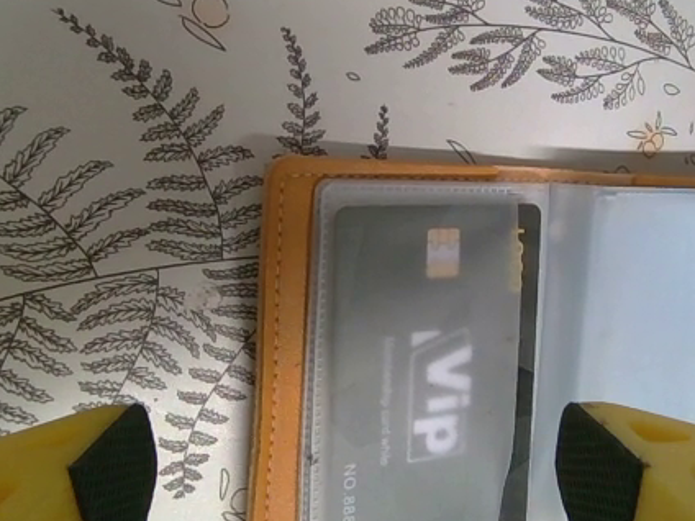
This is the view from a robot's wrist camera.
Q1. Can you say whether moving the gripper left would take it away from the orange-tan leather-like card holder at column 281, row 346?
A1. no

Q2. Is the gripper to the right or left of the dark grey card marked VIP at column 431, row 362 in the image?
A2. left

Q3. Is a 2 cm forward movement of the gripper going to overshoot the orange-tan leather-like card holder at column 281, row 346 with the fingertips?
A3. no

